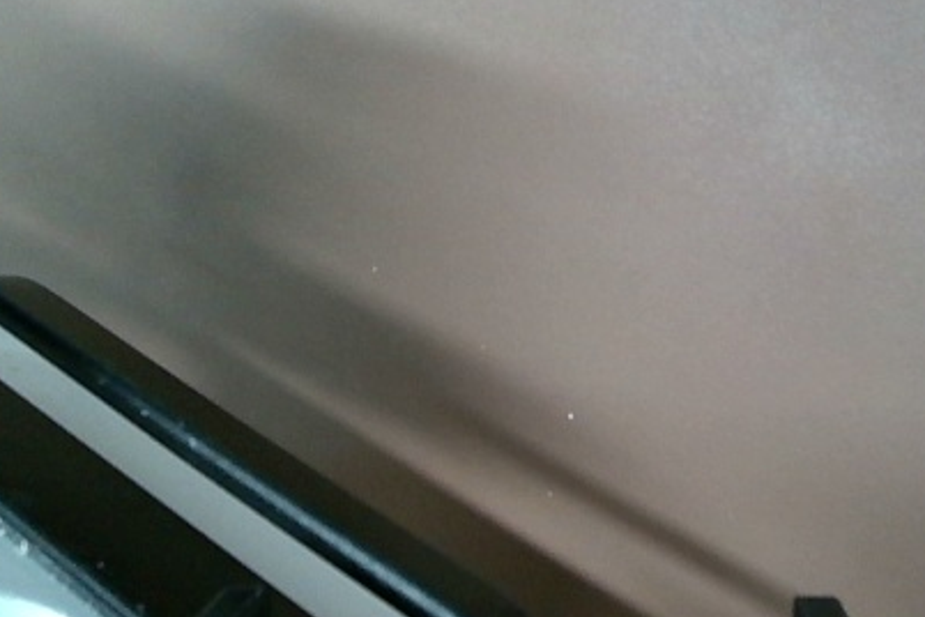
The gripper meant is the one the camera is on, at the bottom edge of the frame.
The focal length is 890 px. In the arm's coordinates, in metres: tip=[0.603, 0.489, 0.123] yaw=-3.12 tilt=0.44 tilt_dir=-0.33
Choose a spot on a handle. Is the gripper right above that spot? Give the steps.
Handle: at (357, 539)
Where the gripper would land: (538, 613)
Error right in the picture ≈ -0.031 m
Error up in the picture ≈ 0.014 m
Picture right, in the arm's axes = (cos(yaw), sin(yaw)) = (cos(-3.12), sin(-3.12)) = (-1.000, -0.022)
Picture up, in the arm's axes = (-sin(yaw), cos(yaw)) = (0.022, -1.000)
Move = error right · picture right + error up · picture up = -0.031 · (-1.000, -0.022) + 0.014 · (0.022, -1.000) = (0.031, -0.013) m
Target = tip + move = (0.603, 0.489) + (0.031, -0.013) = (0.634, 0.476) m
Length of the move = √(0.031² + (-0.013)²) = 0.034 m
Lined up (within 0.02 m)? 0.034 ≥ 0.02, so no
